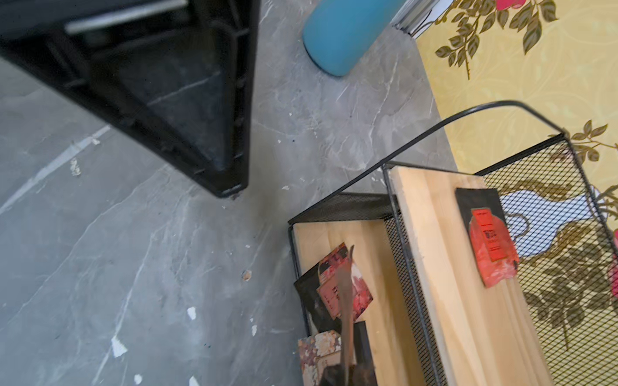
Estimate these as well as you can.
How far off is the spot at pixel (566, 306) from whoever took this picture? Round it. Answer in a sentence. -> Looking through the camera, the spot at pixel (566, 306) is about 0.49 m away.
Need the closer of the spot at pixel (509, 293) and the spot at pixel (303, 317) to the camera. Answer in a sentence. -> Of the spot at pixel (303, 317) and the spot at pixel (509, 293), the one nearer the lens is the spot at pixel (509, 293).
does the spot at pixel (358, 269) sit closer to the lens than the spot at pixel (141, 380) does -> no
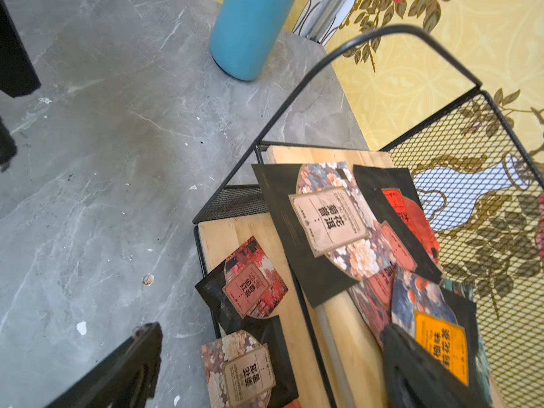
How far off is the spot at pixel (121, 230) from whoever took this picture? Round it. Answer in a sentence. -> Looking through the camera, the spot at pixel (121, 230) is about 0.23 m away.
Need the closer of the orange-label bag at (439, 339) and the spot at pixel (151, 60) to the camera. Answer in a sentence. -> Of the spot at pixel (151, 60) and the orange-label bag at (439, 339), the one nearer the lens is the orange-label bag at (439, 339).
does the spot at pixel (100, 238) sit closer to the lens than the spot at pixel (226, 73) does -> yes
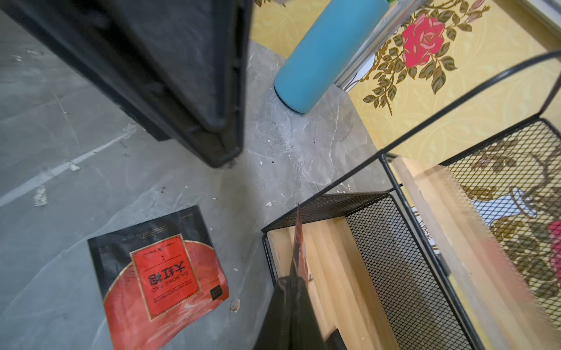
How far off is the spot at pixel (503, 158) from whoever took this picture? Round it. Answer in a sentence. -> Looking through the camera, the spot at pixel (503, 158) is about 0.43 m away.
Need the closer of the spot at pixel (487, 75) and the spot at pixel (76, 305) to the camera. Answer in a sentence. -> Of the spot at pixel (76, 305) and the spot at pixel (487, 75), the one nearer the lens is the spot at pixel (76, 305).
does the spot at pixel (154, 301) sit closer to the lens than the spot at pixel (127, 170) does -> yes
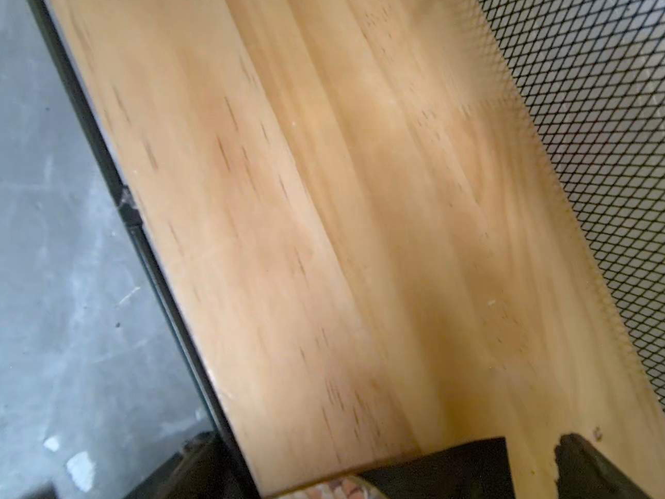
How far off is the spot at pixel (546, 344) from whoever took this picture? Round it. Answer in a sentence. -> Looking through the camera, the spot at pixel (546, 344) is about 0.14 m away.
